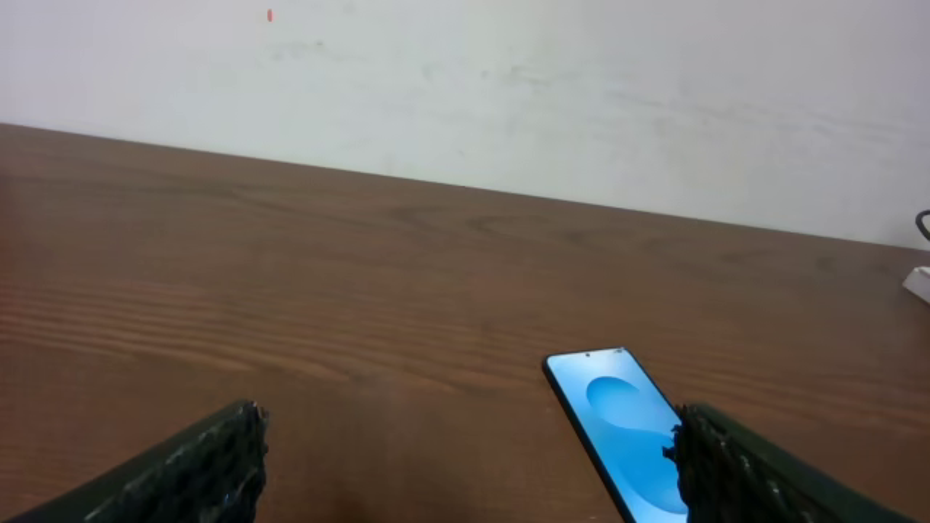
The sideways correction needed to align the end effector with the phone is 10.0 cm right.
Ignoring sideways offset, the phone is ahead of the fingertips along the approach axis by 17.4 cm.
